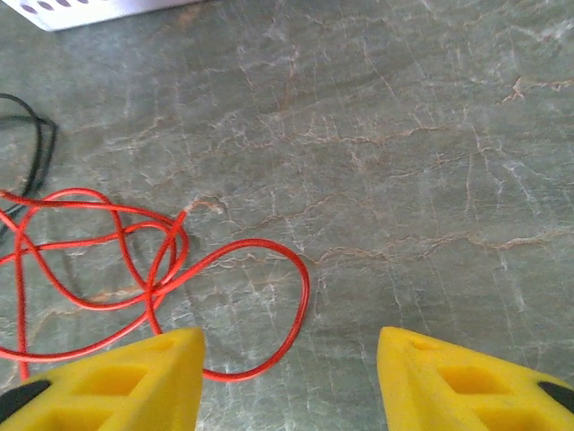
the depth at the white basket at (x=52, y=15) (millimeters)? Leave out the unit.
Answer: 235
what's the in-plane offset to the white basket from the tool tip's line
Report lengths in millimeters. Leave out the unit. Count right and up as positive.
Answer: [-161, 89]
